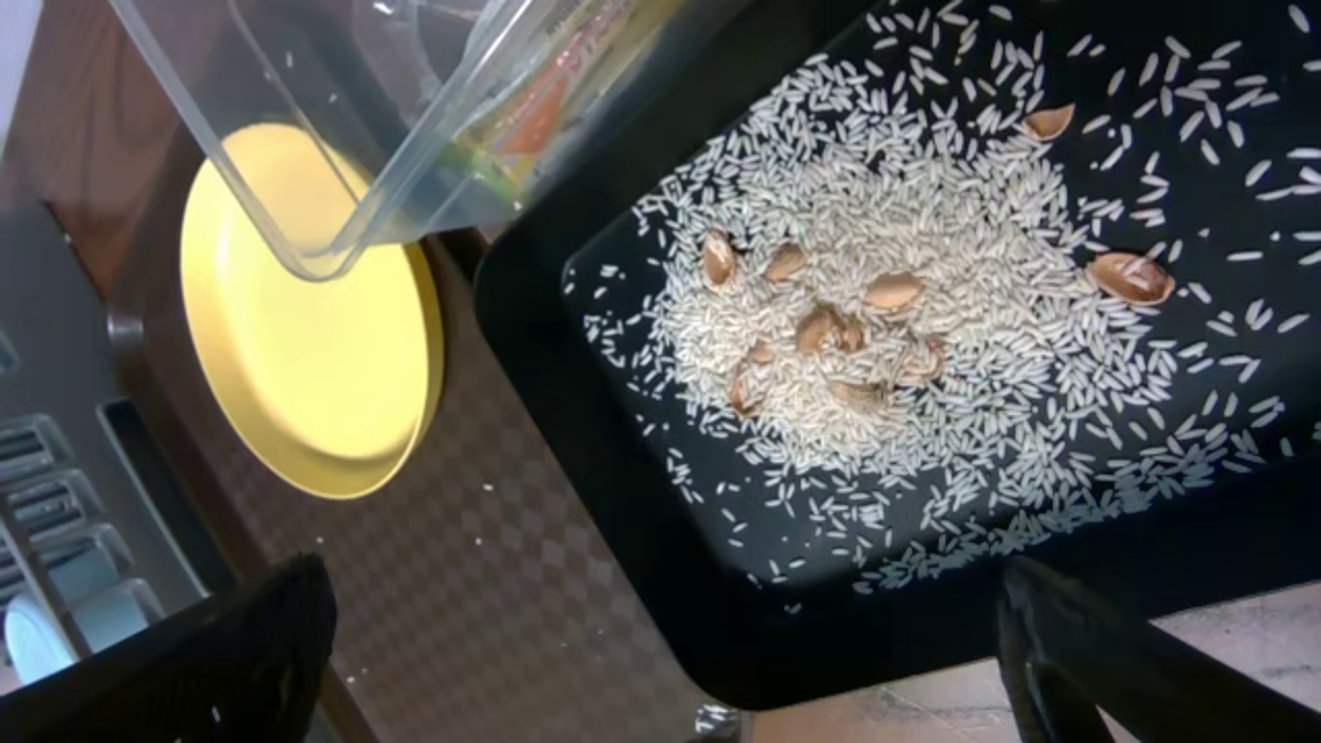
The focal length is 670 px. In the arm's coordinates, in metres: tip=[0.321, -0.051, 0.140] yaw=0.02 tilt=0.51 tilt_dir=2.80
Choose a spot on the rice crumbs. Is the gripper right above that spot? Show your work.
Rice crumbs: at (888, 351)
Going straight down, the gripper lands at: (861, 375)
Gap right in the image ≈ 0.008 m
Gap up in the image ≈ 0.010 m
Image right, in the arm's axes = (cos(yaw), sin(yaw)) = (cos(0.02), sin(0.02)) = (1.000, 0.020)
Image up, in the arm's axes = (-sin(yaw), cos(yaw)) = (-0.020, 1.000)
Move = gap right × image right + gap up × image up = 0.008 × (1.000, 0.020) + 0.010 × (-0.020, 1.000) = (0.008, 0.010) m
Target = tip + move = (0.321, -0.051) + (0.008, 0.010) = (0.329, -0.041) m
Length of the move = √(0.008² + 0.010²) = 0.013 m
Lined up (within 0.02 m)? 0.013 < 0.02, so yes
